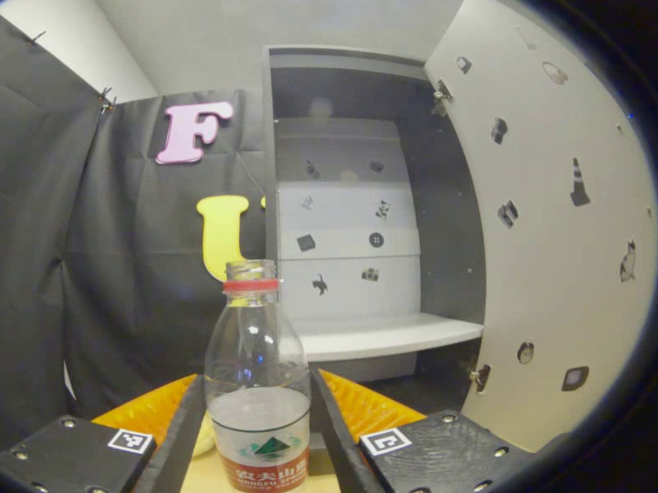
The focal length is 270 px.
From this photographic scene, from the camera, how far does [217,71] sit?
1.647 meters

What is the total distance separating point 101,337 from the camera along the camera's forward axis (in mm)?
539

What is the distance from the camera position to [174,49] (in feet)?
4.126

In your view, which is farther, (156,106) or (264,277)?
(156,106)

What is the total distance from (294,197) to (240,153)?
324 millimetres

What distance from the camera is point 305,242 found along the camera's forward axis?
603 millimetres

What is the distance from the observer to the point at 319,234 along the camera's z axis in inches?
24.02

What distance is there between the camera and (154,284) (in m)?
0.610

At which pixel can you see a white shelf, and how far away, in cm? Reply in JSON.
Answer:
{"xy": [385, 334], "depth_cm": 42.5}

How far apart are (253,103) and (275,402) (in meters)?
1.055

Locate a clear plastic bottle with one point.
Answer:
[258,389]

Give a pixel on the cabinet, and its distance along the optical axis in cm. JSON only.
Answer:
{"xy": [348, 214], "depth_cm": 62.8}

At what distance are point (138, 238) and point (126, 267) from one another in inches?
4.15

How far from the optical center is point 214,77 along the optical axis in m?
1.713

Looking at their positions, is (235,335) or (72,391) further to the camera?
(72,391)

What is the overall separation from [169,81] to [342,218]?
2.305 meters

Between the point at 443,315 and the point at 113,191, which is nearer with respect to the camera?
the point at 443,315

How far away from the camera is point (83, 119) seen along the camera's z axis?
56.9cm

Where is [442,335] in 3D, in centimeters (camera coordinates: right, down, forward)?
(18.5, 15.3, 37.2)

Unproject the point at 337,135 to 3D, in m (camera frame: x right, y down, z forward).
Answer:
(0.038, -0.334, 0.666)
